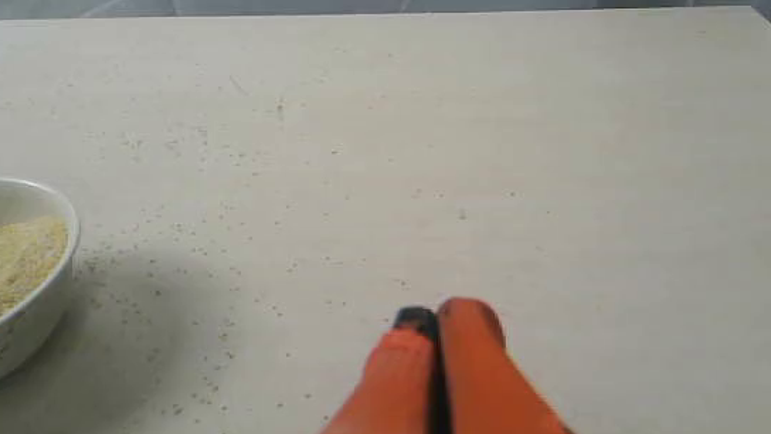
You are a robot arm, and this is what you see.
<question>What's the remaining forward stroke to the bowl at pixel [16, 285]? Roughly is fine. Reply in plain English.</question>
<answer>The forward distance from the fingertips along the tool axis to the bowl at pixel [16, 285] is 0.18m.</answer>
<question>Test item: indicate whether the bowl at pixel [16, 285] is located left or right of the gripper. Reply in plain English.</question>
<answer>For alignment with the bowl at pixel [16, 285], the direction of travel is left.</answer>
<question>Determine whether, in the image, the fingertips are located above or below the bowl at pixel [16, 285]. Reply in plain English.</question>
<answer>In the image, the fingertips are below the bowl at pixel [16, 285].</answer>
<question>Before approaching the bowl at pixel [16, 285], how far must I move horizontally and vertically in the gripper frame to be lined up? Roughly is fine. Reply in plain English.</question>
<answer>In the gripper's own frame, pointing the fingers straight at the bowl at pixel [16, 285] calls for a shift of 0.19m left and 0.09m down.</answer>
